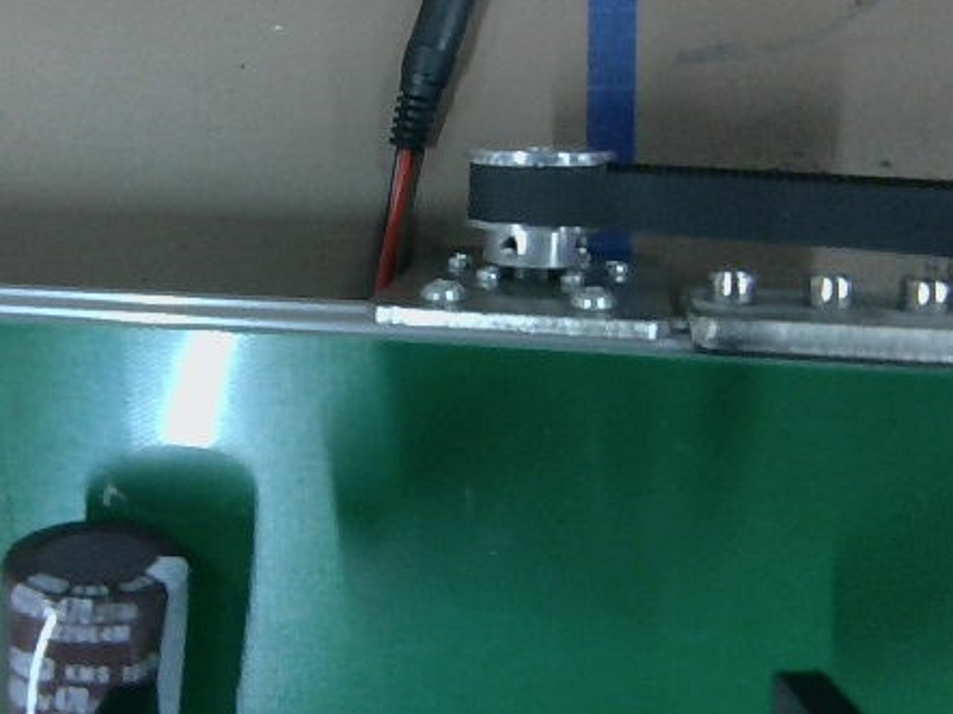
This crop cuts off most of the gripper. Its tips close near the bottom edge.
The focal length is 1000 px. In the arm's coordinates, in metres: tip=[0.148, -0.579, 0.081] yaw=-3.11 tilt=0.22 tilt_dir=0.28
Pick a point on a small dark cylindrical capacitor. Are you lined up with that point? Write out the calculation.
Small dark cylindrical capacitor: pixel (93, 594)
Spot straight below the gripper: (470, 663)
Error right in the picture ≈ -0.057 m
Error up in the picture ≈ 0.018 m
Picture right, in the arm's axes = (cos(yaw), sin(yaw)) = (cos(-3.11), sin(-3.11)) = (-1.000, -0.032)
Picture up, in the arm's axes = (-sin(yaw), cos(yaw)) = (0.032, -1.000)
Move = error right · picture right + error up · picture up = -0.057 · (-1.000, -0.032) + 0.018 · (0.032, -1.000) = (0.058, -0.016) m
Goal = tip + move = (0.148, -0.579) + (0.058, -0.016) = (0.206, -0.595) m
Distance to move = √(0.058² + (-0.016)²) = 0.060 m
Lined up (within 0.02 m)? 0.060 ≥ 0.02, so no
